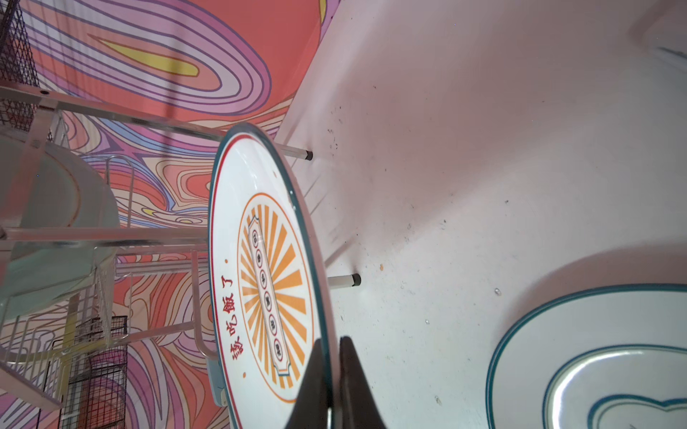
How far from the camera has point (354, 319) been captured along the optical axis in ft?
1.117

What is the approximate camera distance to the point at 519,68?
20.1cm

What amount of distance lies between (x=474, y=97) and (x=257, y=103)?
1.478 feet

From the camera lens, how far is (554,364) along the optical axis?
170 mm

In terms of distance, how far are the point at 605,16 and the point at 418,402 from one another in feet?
1.128

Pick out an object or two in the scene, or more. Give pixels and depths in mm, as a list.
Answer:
- orange-sunburst plate [260,282]: 174 mm

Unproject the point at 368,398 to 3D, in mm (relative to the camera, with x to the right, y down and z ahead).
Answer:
(10, 46, 64)

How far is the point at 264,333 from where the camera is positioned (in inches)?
6.74

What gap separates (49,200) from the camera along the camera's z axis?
8.75 inches

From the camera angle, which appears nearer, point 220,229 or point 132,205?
point 220,229

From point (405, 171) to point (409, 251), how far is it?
0.088 m

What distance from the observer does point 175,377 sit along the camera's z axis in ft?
2.579

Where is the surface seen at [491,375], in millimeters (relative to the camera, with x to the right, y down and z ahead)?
(130, 122, 192)

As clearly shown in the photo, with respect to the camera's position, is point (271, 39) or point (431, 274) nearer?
point (431, 274)

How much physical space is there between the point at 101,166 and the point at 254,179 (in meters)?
0.623

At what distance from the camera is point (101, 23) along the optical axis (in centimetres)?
36.5

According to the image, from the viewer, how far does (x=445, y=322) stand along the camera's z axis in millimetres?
241

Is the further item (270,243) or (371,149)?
(371,149)
